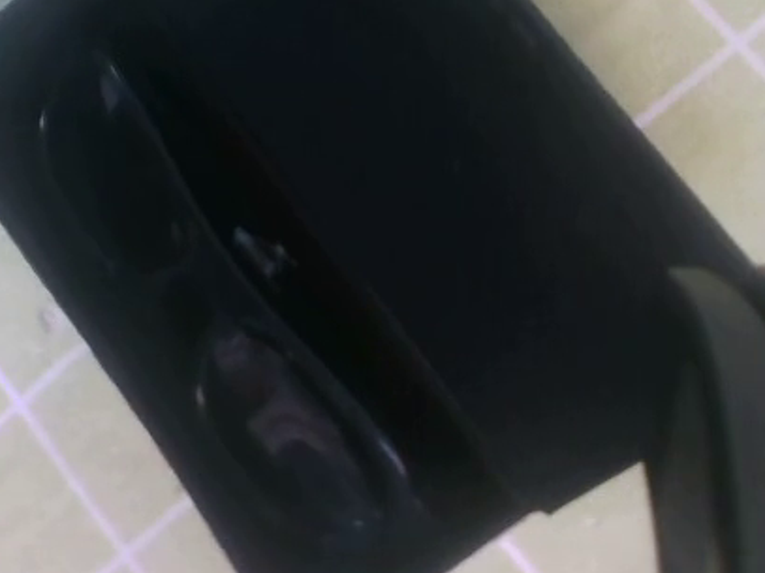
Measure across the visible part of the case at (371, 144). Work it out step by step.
True span ≈ 13.0 cm
Edges: (102, 364), (534, 12)
Span in the image = √((534 - 102)² + (364 - 12)²) = 557 px
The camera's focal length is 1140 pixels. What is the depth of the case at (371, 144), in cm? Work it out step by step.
Depth = focal length × true span / span in the image = 1140 × 13.0 / 557 = 26.6 cm
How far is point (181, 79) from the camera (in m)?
0.267
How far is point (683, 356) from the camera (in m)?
0.104
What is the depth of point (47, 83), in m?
0.277
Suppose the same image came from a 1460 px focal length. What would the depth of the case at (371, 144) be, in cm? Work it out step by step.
Depth = focal length × true span / span in the image = 1460 × 13.0 / 557 = 34.1 cm
